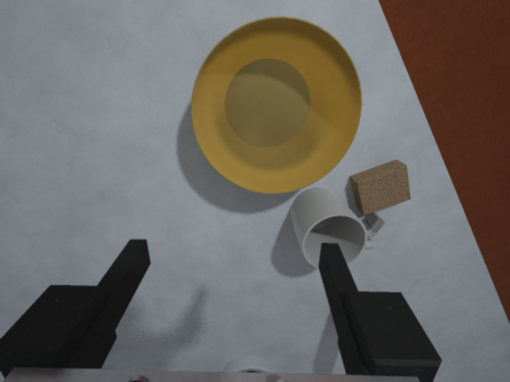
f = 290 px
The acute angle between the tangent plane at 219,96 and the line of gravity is 47°.
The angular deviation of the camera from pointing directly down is 25°.
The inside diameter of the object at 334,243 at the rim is 2.6 in.
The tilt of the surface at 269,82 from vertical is 90°.
